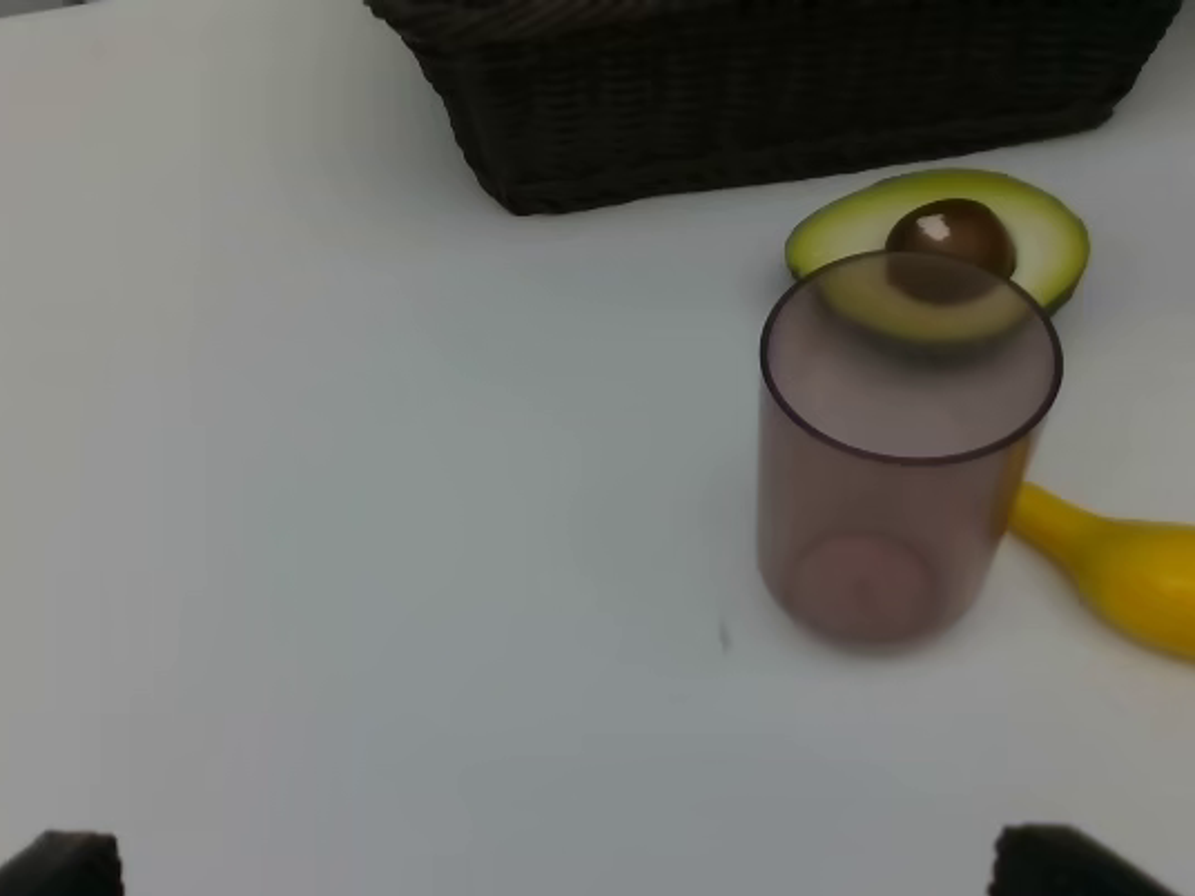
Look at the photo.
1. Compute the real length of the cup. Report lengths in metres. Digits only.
0.104
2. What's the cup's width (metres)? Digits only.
0.065
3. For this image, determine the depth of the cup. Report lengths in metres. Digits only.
0.302
